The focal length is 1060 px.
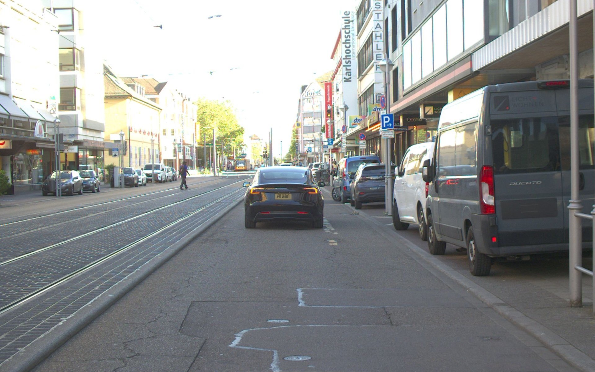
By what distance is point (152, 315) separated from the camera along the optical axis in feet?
34.9

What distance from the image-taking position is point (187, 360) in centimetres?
818

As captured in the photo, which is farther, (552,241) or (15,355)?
(552,241)

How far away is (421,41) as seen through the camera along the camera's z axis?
45737 mm

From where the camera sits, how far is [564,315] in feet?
33.7

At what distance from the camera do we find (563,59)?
23582 mm

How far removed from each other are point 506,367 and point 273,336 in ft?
7.31

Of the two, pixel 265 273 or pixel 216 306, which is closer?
pixel 216 306

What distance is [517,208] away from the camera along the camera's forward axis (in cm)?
1289

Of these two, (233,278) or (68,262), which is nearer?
(233,278)

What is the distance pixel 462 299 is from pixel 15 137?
2016 inches

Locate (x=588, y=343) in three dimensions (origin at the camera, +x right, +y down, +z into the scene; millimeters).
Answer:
(2438, 1331, 8826)

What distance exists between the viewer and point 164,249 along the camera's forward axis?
57.2 ft

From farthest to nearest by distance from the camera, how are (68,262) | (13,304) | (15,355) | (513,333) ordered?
1. (68,262)
2. (13,304)
3. (513,333)
4. (15,355)

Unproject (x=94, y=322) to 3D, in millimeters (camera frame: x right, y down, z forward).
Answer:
(-1864, 1290, 9862)

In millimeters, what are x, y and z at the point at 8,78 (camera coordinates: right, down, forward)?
(-17093, -6108, 63182)

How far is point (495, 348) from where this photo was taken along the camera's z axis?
8802 mm

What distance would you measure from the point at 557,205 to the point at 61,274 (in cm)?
645

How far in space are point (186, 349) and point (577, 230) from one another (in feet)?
14.1

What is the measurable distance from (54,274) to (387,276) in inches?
175

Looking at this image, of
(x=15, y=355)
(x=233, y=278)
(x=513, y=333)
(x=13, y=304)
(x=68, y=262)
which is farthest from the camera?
(x=68, y=262)

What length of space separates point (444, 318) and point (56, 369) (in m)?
4.26

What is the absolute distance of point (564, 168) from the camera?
1304cm
